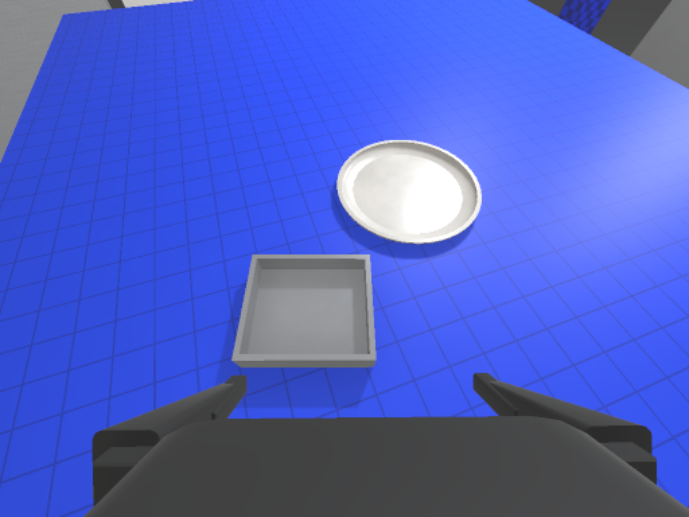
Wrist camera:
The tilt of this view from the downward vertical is 32°.
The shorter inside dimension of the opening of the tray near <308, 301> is 8.7 cm.
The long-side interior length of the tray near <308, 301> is 10.2 cm.
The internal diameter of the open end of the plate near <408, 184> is 15.9 cm.
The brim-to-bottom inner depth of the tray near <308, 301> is 2.0 cm.
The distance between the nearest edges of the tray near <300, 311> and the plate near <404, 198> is 3.5 cm.
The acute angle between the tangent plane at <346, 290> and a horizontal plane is 0°.
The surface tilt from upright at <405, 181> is 90°.
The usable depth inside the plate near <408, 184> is 0.9 cm.
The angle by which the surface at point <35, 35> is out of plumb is 0°.
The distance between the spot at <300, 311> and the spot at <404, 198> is 18.1 cm.
